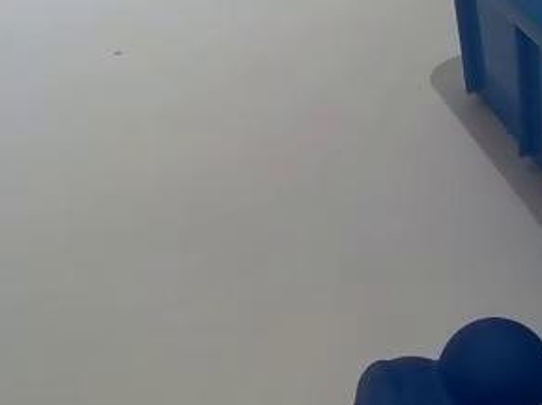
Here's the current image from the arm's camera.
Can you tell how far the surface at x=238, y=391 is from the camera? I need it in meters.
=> ~0.209 m.
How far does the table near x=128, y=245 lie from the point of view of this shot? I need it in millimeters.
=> ~265 mm.
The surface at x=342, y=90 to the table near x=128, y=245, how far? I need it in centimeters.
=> ~10.7 cm.
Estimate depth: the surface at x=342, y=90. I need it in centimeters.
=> ~30.4 cm.
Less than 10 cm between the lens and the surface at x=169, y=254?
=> No.
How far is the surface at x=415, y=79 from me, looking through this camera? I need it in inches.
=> ~11.7 in.
